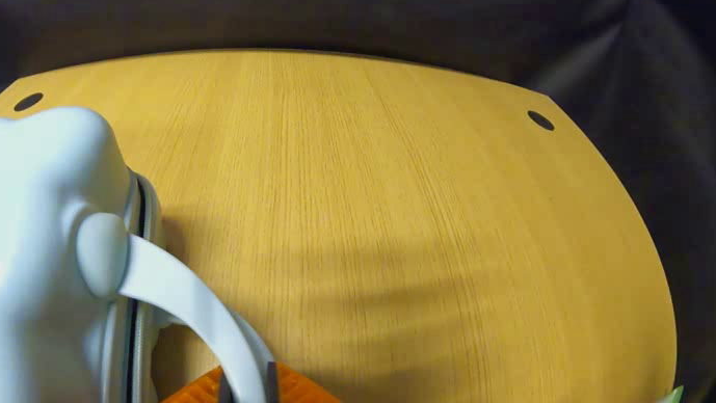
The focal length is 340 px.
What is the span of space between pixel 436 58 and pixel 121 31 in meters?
0.508

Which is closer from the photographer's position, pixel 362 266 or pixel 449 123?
pixel 362 266

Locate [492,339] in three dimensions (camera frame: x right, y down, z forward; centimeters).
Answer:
(12.6, 12.7, 25.3)

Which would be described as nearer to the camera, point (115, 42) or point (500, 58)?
point (115, 42)

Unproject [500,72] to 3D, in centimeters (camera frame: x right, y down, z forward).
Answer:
(28.3, -27.0, 53.9)

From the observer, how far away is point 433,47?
0.502 metres

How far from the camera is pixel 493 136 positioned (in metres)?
0.463

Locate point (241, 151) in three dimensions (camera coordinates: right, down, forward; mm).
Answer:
(-117, -61, 324)

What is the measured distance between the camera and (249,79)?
0.421 metres

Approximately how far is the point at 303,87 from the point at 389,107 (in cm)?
11.8

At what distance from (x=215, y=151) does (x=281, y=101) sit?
0.128 metres

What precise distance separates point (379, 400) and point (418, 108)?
0.404m

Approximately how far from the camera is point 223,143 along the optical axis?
1.069 ft

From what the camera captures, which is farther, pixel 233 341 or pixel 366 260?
pixel 366 260

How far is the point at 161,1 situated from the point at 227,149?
0.292 m

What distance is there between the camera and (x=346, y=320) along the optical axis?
0.229 m

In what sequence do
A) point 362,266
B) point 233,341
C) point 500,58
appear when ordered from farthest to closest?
point 500,58
point 362,266
point 233,341

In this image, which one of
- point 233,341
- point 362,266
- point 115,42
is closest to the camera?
point 233,341

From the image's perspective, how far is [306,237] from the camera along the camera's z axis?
272mm

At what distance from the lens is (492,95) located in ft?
1.854

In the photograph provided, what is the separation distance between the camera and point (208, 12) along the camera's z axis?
0.370 metres

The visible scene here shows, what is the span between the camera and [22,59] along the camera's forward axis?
0.954 feet

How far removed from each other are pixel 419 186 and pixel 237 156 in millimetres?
191
